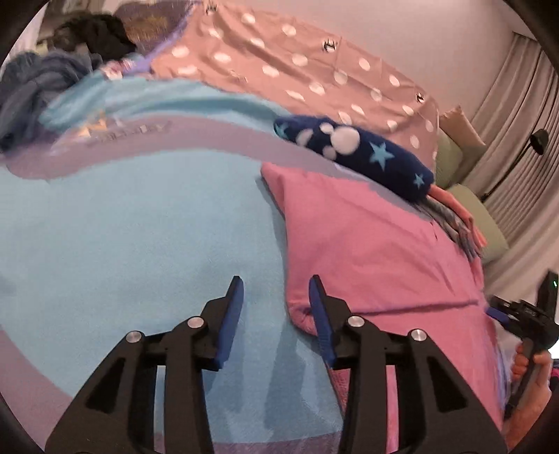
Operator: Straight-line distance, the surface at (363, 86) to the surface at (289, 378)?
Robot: 109.2 centimetres
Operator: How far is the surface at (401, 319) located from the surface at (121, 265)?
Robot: 21.8 centimetres
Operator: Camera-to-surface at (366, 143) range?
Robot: 37.6 centimetres
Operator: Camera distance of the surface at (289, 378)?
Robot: 9.8 centimetres
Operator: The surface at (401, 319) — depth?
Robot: 14.9 centimetres
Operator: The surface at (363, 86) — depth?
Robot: 78.8 centimetres
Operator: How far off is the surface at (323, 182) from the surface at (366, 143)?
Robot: 21.5 centimetres
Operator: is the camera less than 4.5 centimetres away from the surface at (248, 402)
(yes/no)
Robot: No
